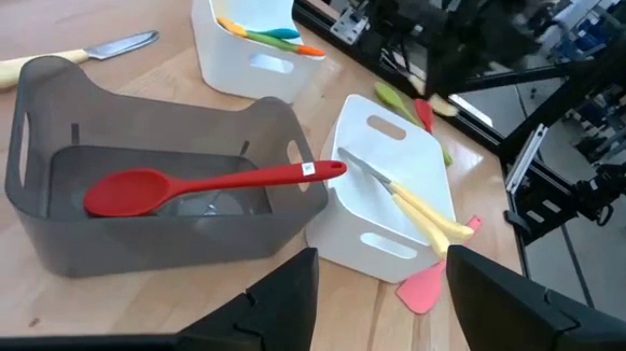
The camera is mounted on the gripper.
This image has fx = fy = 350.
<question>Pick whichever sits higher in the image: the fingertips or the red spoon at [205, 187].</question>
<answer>The red spoon at [205, 187]</answer>
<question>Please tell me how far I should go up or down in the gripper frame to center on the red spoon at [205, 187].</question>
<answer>Down by 3.1 cm</answer>
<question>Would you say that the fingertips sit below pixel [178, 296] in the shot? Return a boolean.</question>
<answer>False</answer>
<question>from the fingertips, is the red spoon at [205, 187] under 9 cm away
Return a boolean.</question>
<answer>False</answer>
